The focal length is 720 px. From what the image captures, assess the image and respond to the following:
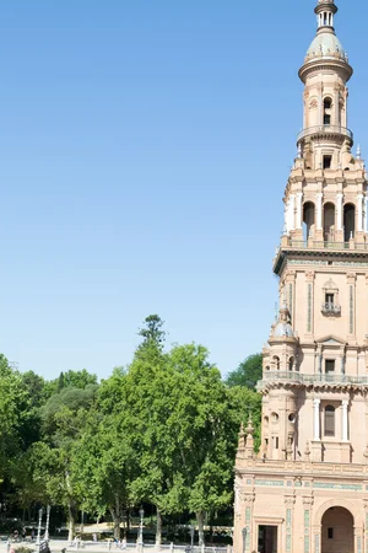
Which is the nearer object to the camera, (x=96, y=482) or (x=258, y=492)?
(x=258, y=492)

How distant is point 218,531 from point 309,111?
36.2 meters

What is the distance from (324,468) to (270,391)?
20.1 feet

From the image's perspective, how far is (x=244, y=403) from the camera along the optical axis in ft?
217

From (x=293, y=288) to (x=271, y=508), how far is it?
1388 cm

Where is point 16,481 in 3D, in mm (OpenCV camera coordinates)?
(-13230, 16143, 57458)

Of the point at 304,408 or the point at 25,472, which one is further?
the point at 25,472

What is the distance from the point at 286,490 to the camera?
40.2 meters

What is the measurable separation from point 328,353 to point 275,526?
35.9 ft

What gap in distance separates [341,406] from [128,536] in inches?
942

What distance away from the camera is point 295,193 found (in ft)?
159

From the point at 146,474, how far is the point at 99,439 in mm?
4772

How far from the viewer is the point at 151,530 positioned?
6285 cm

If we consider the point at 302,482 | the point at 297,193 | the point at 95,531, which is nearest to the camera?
the point at 302,482

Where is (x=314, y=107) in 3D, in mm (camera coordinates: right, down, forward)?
(9296, -12002, 50549)

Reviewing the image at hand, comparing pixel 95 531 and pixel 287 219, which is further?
pixel 95 531

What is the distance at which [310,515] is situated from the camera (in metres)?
39.7

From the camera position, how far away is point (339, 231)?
155 feet

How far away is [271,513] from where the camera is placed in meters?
39.9

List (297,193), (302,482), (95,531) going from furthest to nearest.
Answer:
1. (95,531)
2. (297,193)
3. (302,482)

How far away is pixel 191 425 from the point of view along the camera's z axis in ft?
166

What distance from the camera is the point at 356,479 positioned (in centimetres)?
4010

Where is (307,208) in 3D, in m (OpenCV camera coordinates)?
(8.58, -4.74, 49.61)
